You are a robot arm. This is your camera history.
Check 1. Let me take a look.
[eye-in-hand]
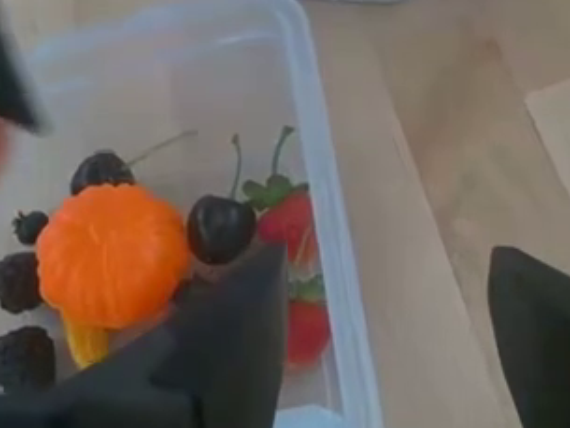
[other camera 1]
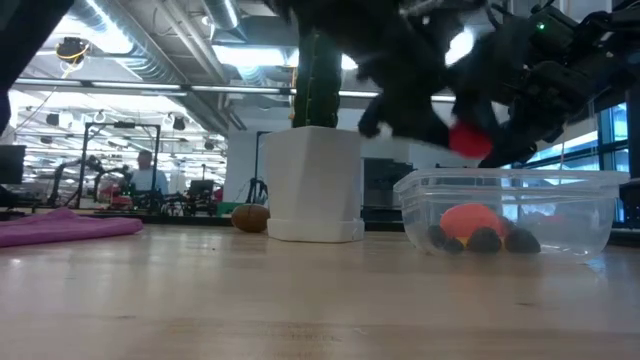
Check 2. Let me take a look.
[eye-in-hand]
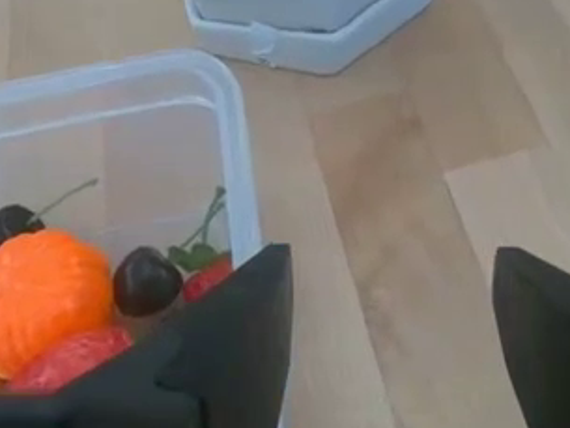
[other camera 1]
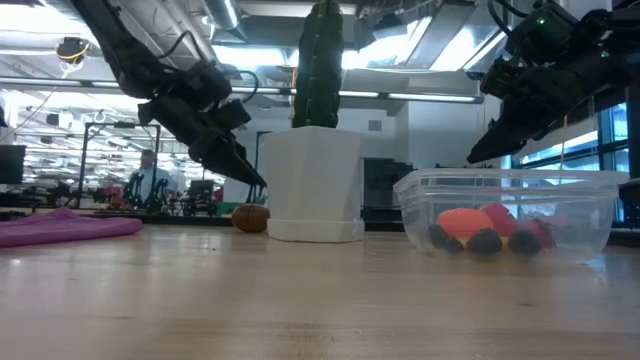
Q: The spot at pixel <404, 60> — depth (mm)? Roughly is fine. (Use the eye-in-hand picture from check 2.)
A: 275
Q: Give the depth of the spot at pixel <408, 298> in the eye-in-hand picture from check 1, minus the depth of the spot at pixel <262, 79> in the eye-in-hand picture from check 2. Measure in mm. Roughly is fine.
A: -75
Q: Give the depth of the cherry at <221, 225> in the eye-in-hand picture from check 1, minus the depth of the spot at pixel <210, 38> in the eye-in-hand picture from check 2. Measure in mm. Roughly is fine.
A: -68
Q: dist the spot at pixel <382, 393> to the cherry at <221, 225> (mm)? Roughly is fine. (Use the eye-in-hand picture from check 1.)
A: 77
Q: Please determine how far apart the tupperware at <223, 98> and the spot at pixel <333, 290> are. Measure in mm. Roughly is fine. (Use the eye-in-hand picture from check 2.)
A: 84
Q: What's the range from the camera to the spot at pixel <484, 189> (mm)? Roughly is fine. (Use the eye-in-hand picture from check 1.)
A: 217
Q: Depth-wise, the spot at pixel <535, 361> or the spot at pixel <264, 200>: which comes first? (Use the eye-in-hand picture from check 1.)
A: spot at pixel <535, 361>
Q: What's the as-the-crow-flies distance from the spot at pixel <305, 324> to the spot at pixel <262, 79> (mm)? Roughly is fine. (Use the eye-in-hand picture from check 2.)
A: 119
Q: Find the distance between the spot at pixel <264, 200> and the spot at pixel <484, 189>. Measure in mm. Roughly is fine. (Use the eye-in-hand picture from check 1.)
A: 80
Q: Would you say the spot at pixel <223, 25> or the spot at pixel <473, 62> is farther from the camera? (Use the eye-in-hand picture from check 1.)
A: spot at pixel <473, 62>
